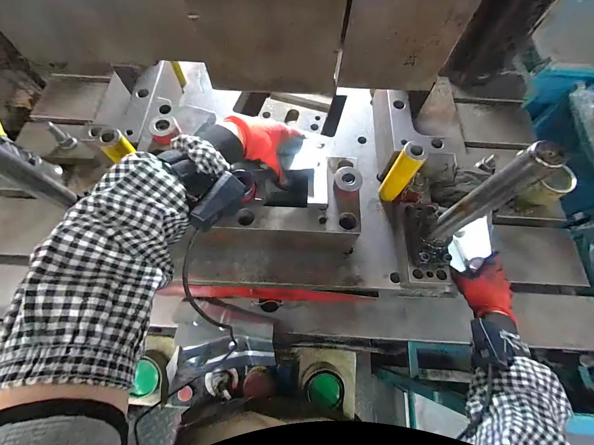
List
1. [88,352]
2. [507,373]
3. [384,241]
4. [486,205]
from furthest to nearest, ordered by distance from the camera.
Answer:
[384,241]
[507,373]
[486,205]
[88,352]

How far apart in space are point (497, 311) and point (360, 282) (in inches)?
8.99

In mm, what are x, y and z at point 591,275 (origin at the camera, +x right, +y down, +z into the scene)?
(1495, 270, 1373)

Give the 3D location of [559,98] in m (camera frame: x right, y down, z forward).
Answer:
(1.515, -0.719, 1.561)

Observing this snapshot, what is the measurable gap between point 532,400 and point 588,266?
1602 mm

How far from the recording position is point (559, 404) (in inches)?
13.17

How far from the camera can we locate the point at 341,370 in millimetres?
577

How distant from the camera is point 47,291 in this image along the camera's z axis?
0.20m

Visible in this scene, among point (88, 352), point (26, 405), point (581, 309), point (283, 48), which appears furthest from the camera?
point (581, 309)

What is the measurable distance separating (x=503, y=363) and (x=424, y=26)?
16.46 inches

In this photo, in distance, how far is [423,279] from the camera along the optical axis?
450mm

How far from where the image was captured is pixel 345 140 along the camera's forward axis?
0.61 metres

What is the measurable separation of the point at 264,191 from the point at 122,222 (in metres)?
0.22

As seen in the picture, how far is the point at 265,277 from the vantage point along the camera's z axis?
0.49m

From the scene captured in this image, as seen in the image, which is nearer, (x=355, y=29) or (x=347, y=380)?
(x=355, y=29)

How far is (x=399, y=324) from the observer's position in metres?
0.59

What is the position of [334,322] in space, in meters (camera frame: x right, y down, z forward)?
(0.082, 0.221, 0.597)

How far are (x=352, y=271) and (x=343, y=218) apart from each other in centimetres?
12.2

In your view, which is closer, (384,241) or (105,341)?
(105,341)

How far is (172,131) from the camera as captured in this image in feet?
1.30

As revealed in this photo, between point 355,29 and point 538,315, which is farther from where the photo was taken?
point 538,315

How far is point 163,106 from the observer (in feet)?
1.45

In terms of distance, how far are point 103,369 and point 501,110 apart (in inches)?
44.60
